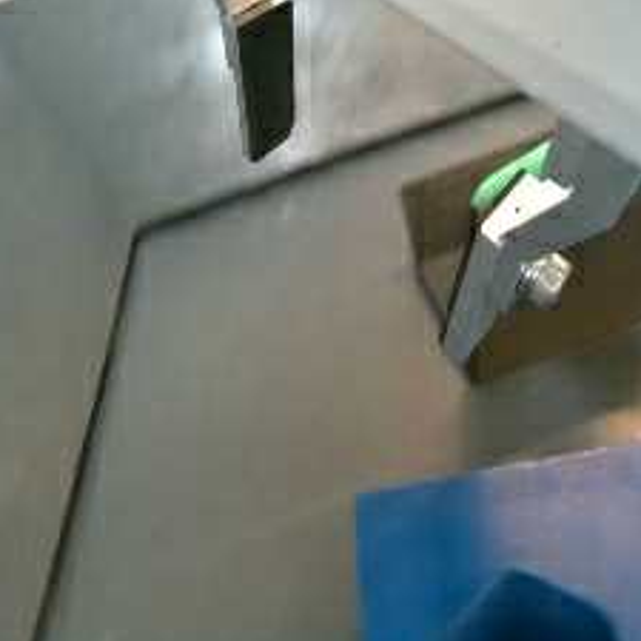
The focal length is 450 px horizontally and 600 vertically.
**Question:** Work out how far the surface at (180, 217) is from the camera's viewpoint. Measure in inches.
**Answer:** I'd say 15.7 in.

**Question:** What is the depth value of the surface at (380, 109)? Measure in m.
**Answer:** Looks like 0.397 m.

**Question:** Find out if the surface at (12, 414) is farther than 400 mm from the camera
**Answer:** no

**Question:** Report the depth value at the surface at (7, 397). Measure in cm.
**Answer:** Estimated at 23.3 cm.

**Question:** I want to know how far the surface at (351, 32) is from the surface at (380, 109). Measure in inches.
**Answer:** Around 2.4 in.

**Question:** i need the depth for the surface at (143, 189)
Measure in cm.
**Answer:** The depth is 39.4 cm.

